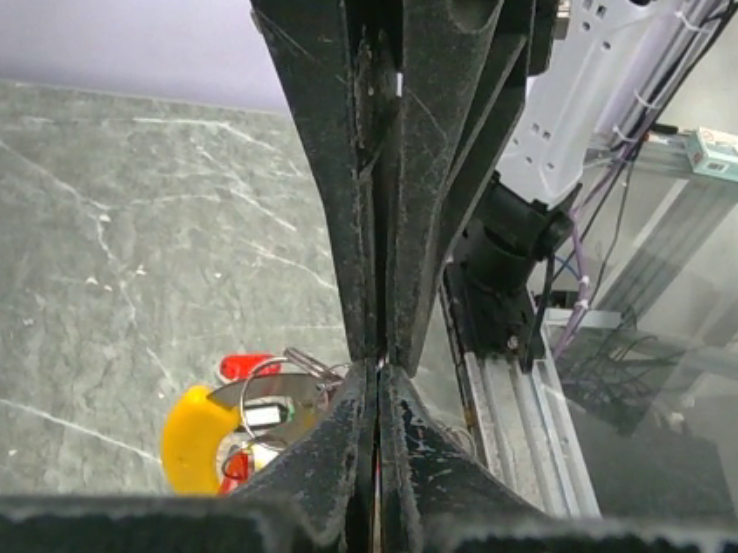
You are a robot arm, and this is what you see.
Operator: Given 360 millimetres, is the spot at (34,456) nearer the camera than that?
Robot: No
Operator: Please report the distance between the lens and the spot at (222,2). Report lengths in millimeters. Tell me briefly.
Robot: About 758 millimetres.
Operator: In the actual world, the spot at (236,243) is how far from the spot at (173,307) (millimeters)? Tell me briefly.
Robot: About 98 millimetres apart.
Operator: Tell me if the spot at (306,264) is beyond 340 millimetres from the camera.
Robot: Yes
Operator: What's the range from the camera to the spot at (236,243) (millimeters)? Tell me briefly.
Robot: Around 662 millimetres.
